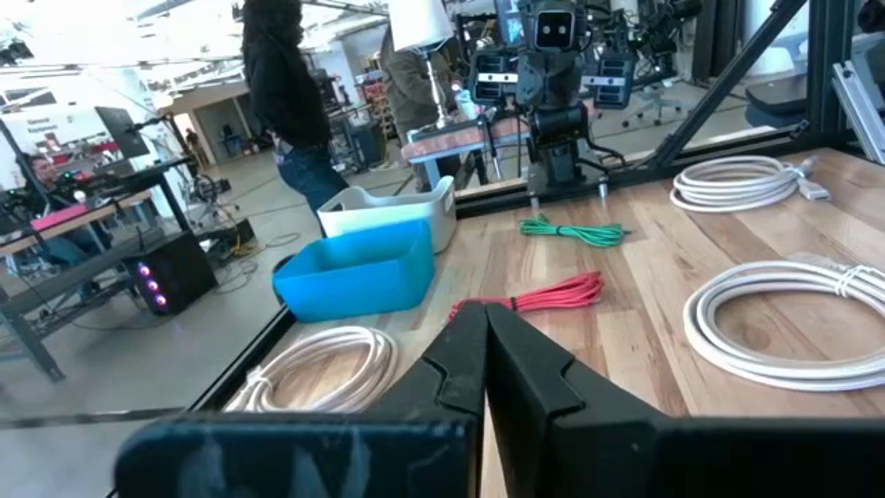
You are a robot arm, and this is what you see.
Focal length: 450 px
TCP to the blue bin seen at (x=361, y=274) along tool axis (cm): 38
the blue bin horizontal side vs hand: left
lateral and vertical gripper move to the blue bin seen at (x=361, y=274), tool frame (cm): 11 to the left and 14 down
